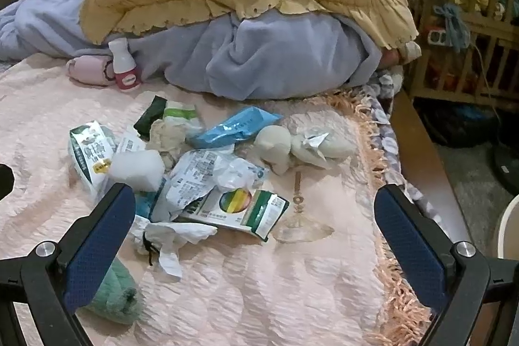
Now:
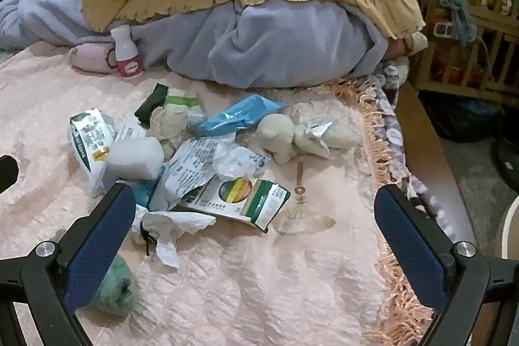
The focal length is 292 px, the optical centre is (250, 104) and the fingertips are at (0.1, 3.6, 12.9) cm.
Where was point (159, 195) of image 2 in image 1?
[160, 207]
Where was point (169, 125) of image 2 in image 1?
[169, 137]
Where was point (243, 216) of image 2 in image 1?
[244, 225]
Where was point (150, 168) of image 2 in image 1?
[151, 181]
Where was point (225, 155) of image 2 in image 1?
[225, 166]
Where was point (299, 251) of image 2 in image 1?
[299, 259]
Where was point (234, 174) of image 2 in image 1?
[234, 185]
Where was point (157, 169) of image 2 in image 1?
[158, 181]
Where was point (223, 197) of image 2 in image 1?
[223, 207]
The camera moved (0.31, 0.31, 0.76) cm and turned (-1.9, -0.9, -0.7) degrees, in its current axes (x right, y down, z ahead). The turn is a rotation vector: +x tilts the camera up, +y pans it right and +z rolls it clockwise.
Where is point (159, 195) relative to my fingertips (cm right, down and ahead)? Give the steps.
Match in image 1: (160, 207)
Lens distortion: too large to triangulate
Estimated depth: about 27.2 cm
Right of the camera: about -9.1 cm
Down from the camera: about 9.1 cm
From the fingertips = (right, down, depth) - fingertips = (-9.1, 9.1, 27.2) - (0.1, 3.6, 12.9) = (-9.2, 5.5, 14.3) cm
Between the fingers? no
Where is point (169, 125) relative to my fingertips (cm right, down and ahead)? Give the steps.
Match in image 1: (169, 137)
Lens distortion: small
Corrected for the turn = (169, 137) rotated by (1.9, 0.9, 0.7) degrees = (174, 126)
Parallax in x = 174 - 169 = 5 px, too small to triangulate
Estimated depth: about 36.8 cm
Right of the camera: about -10.5 cm
Down from the camera: about 2.7 cm
From the fingertips = (right, down, depth) - fingertips = (-10.5, 2.7, 36.8) - (0.1, 3.6, 12.9) = (-10.6, -0.9, 23.9) cm
Between the fingers? no
